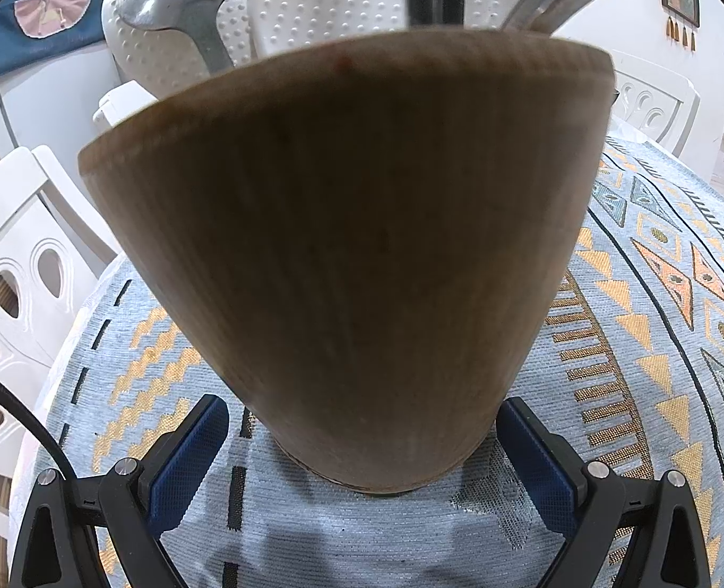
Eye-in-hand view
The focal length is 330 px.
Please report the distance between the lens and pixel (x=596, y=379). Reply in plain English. Along the camera's viewing axis, pixel (x=596, y=379) is 116 millimeters out.
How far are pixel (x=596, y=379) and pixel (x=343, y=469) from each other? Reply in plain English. The real-world distance between pixel (x=596, y=379) and pixel (x=343, y=469) is approximately 117 millimeters.
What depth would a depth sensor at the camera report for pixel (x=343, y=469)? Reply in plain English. The range from the camera to pixel (x=343, y=469) is 85 millimeters.
